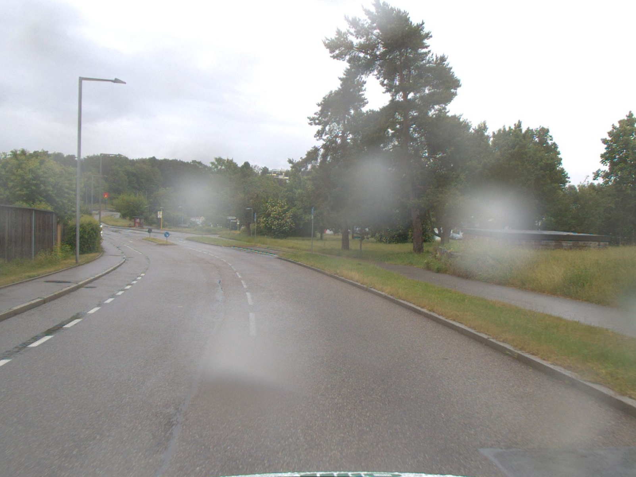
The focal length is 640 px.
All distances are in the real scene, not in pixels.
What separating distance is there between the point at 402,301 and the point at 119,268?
743 inches

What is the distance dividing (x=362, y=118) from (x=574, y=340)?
37737 mm

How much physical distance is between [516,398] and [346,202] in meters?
38.7

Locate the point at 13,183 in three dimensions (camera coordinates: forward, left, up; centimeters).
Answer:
(3350, 1591, 277)

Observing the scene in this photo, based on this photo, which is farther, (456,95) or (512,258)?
(456,95)

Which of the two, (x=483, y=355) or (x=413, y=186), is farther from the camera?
(x=413, y=186)

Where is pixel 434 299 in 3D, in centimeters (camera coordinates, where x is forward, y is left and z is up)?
(1327, -241, -120)

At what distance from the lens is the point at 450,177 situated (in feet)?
136

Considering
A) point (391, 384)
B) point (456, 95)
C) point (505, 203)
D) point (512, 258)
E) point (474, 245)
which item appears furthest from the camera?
point (505, 203)

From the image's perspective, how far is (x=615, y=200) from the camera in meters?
45.2

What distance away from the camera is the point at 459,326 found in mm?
10909

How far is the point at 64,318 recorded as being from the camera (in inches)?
489

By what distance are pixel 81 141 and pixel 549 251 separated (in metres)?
20.4

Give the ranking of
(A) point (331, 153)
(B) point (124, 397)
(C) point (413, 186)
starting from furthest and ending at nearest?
(A) point (331, 153)
(C) point (413, 186)
(B) point (124, 397)

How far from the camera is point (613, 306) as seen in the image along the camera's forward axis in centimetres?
1384

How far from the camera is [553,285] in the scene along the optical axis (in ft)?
56.0

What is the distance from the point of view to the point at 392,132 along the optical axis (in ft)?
136

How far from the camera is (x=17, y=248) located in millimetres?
24596

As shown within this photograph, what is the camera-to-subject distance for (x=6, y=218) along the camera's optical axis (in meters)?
23.3

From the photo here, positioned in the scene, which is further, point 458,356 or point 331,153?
point 331,153

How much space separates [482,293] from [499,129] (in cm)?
3567

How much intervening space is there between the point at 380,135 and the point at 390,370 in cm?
2921

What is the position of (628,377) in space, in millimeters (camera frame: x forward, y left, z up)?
(6568, -3177, -1351)
